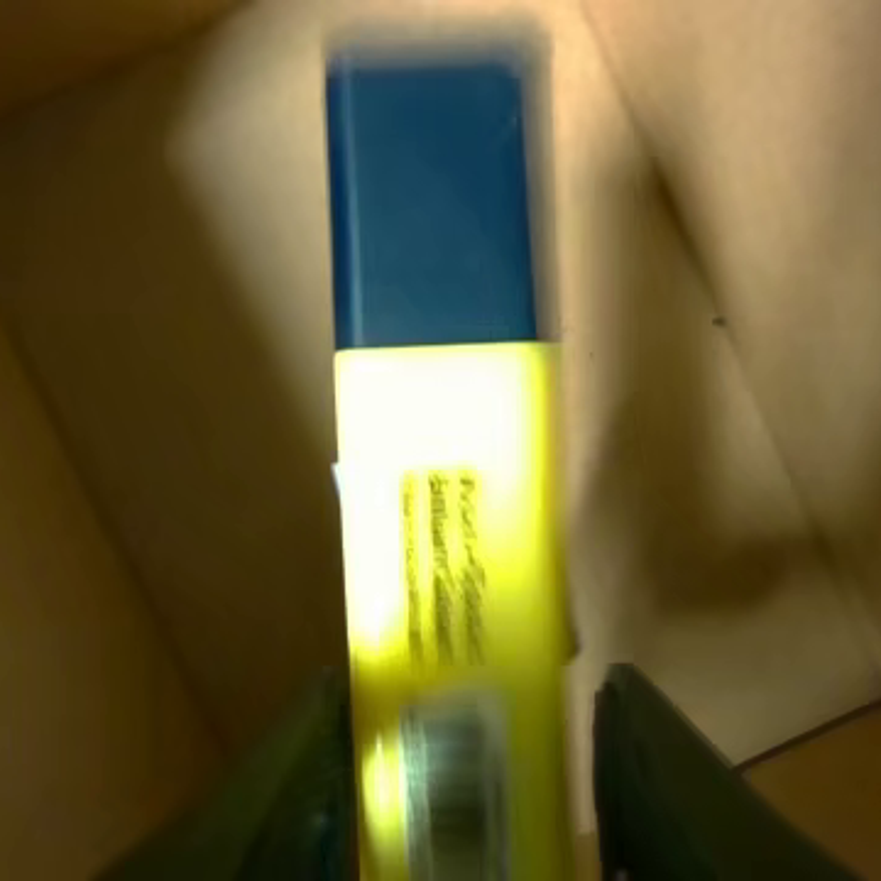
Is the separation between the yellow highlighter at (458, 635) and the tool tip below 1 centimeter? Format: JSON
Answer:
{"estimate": false}
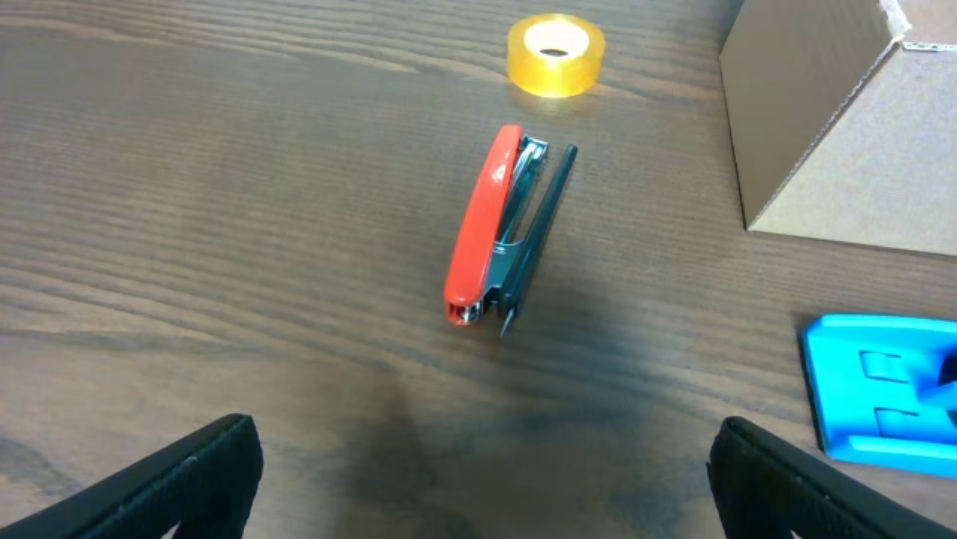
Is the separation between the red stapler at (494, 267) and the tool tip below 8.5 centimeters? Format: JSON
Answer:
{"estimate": false}
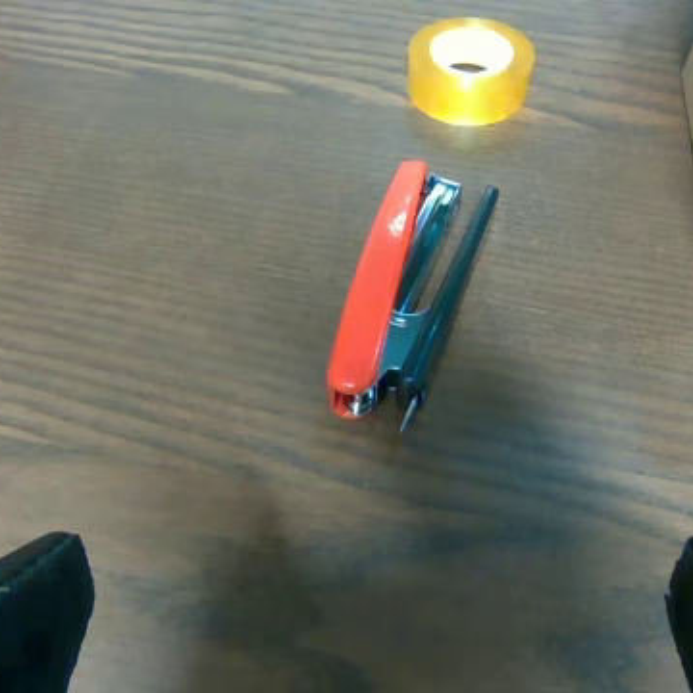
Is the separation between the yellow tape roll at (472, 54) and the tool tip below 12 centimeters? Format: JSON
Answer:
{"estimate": false}
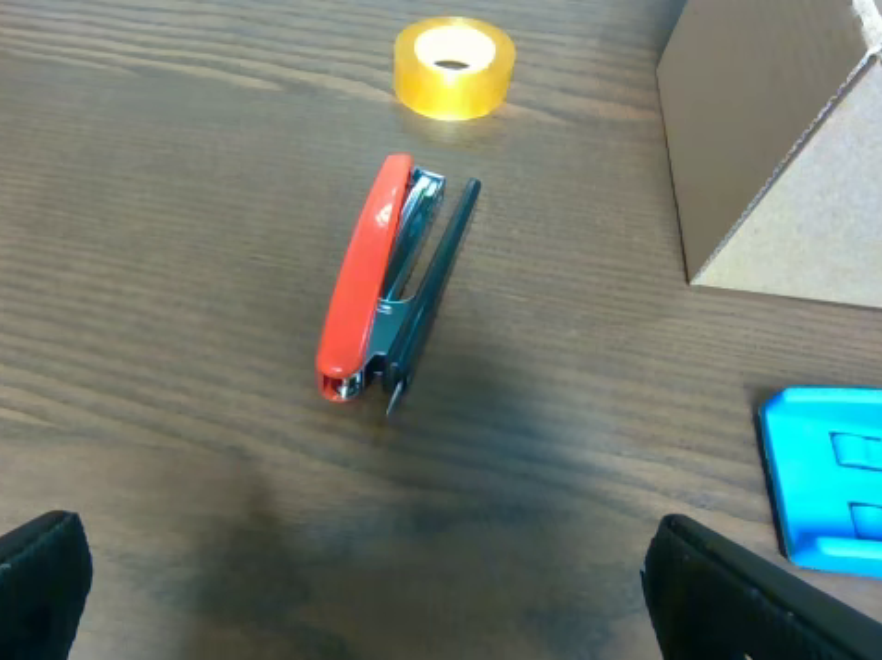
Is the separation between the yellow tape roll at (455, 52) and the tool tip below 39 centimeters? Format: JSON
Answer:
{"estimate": true}
